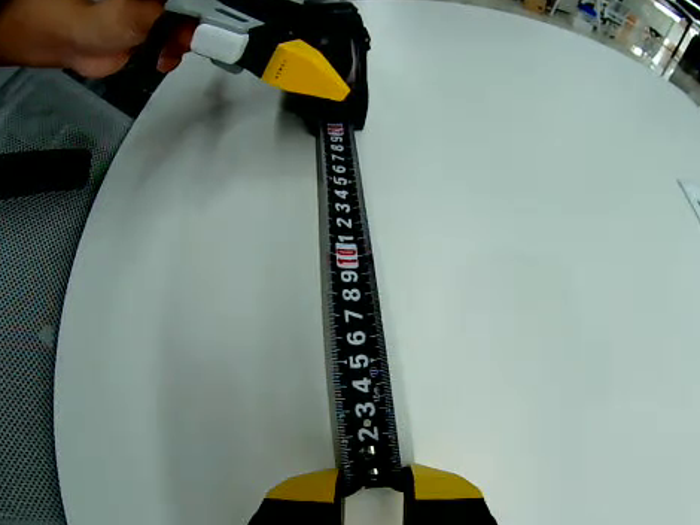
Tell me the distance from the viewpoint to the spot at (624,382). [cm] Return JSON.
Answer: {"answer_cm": 11.7}
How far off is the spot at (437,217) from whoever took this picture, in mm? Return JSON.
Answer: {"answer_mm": 170}
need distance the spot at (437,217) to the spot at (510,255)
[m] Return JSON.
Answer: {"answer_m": 0.046}
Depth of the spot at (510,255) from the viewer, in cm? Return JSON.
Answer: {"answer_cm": 15.6}
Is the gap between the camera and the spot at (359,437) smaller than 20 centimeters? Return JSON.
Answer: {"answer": true}
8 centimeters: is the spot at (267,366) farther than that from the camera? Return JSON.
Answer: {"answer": true}
